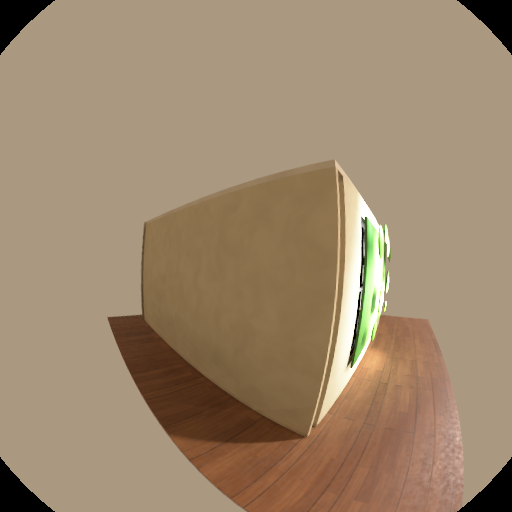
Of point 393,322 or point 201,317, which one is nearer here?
point 201,317

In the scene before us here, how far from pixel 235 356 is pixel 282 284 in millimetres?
1081

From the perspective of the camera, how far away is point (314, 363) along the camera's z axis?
141.2cm

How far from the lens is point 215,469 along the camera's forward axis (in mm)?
906

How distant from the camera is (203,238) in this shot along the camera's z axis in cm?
254.6

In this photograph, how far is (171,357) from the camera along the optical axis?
9.429 feet

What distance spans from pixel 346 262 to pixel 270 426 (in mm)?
1865

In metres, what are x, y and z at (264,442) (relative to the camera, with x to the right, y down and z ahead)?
(0.082, 1.808, 1.290)

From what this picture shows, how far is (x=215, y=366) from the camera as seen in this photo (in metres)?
2.298

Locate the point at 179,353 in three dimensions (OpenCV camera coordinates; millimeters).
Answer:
(-1364, 1739, 3022)

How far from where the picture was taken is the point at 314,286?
1.477 meters

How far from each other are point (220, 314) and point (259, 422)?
4.486ft

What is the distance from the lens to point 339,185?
154.8 cm

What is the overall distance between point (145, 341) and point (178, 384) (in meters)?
1.624

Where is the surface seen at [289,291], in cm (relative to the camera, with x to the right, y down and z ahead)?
(28.4, 30.1, 162.9)

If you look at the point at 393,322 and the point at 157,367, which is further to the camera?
the point at 393,322

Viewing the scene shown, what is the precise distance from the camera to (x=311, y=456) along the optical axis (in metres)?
1.060

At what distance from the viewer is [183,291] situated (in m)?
2.884

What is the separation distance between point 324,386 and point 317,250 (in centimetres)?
130.1

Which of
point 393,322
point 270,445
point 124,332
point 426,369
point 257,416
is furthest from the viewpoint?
point 393,322

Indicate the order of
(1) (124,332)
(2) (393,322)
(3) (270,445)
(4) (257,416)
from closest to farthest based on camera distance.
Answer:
(3) (270,445) → (4) (257,416) → (1) (124,332) → (2) (393,322)

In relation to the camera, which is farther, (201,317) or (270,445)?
(201,317)

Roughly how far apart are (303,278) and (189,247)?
188.0 centimetres
